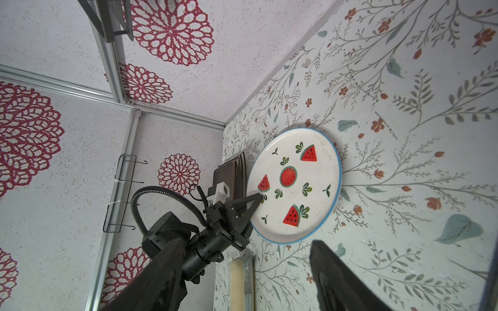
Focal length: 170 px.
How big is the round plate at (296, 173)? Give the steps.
Actual size: about 21.0 cm
Edge pixels: (269, 241), (317, 131)
Size in the image = sqrt((317 - 269)^2 + (241 - 131)^2) = 120 px
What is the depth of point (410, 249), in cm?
18.6
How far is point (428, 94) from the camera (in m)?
0.192
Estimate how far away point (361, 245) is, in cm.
22.8
